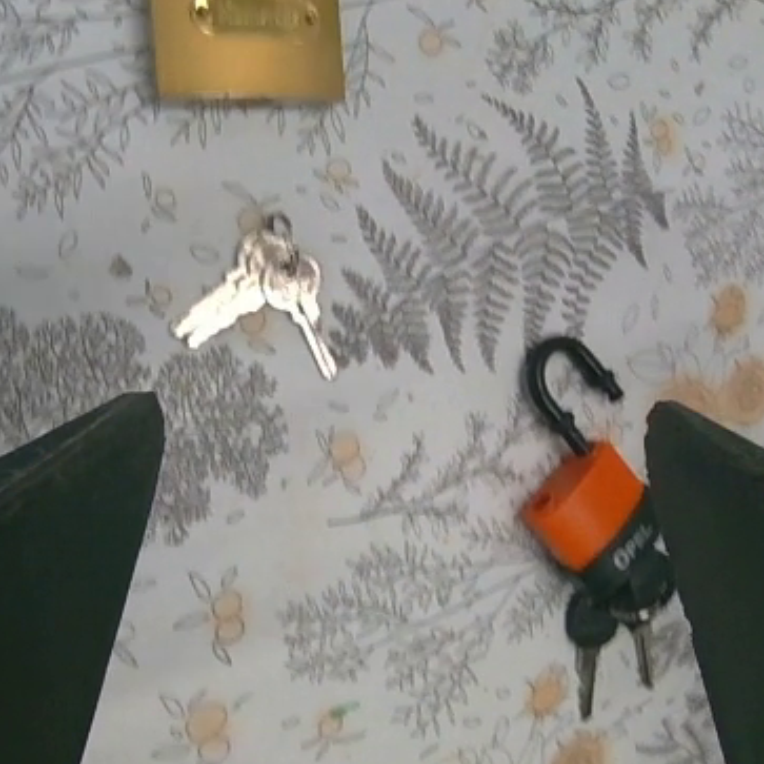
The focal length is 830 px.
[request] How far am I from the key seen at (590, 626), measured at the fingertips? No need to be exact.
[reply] 210 millimeters.
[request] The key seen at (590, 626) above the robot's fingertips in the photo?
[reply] No.
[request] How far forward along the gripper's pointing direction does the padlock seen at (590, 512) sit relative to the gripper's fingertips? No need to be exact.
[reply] 54 millimeters.
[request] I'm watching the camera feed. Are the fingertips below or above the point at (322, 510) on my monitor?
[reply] Above.
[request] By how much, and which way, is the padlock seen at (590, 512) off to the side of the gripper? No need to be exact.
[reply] Right: 66 millimeters.
